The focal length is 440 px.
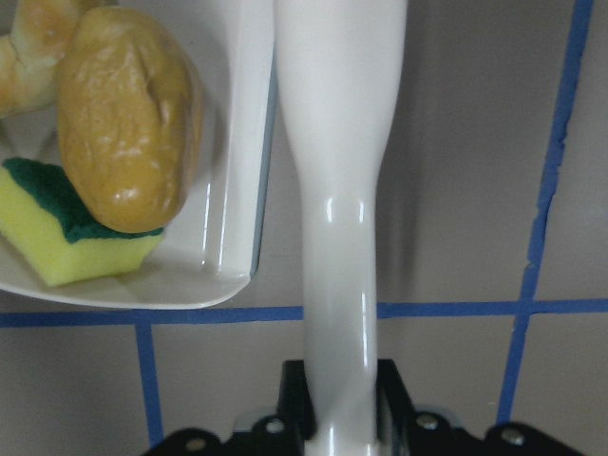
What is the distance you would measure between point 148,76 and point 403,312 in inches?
7.74

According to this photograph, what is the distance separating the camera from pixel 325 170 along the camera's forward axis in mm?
134

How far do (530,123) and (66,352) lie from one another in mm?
307

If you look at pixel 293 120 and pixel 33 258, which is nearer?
pixel 293 120

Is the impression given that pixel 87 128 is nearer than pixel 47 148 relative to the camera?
Yes

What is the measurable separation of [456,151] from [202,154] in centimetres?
14.0

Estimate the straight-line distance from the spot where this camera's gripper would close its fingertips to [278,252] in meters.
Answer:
0.11

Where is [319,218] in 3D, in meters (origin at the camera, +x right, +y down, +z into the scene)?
(0.003, -0.002, 0.136)

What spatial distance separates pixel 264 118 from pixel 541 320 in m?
0.22

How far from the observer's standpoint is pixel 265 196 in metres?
0.25

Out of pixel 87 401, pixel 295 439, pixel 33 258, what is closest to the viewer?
pixel 295 439

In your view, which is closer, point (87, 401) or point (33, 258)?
point (33, 258)

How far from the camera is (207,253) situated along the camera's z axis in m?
0.26

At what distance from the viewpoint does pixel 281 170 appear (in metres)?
0.24

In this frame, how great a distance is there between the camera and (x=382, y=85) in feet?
0.44

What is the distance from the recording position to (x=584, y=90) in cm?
23.9

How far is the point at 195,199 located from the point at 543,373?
0.842ft

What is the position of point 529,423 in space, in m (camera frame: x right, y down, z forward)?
(0.156, 0.141, 0.310)

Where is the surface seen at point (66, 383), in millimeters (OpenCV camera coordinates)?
(-155, 101, 279)

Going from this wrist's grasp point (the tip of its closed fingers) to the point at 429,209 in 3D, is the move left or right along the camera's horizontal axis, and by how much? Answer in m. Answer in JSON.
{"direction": "right", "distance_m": 0.059}

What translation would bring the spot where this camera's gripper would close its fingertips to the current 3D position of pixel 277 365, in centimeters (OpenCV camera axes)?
(-3.1, 3.1, 12.4)

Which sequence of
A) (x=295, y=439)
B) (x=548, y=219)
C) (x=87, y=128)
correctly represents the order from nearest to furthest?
(x=295, y=439)
(x=87, y=128)
(x=548, y=219)

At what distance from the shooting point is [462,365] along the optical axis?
292 millimetres

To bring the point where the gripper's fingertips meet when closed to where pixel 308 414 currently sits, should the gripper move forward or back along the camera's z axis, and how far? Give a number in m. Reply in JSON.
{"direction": "back", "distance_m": 0.019}

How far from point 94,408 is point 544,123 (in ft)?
1.07

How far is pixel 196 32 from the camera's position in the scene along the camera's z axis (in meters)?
0.22

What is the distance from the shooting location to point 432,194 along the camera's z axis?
253 mm
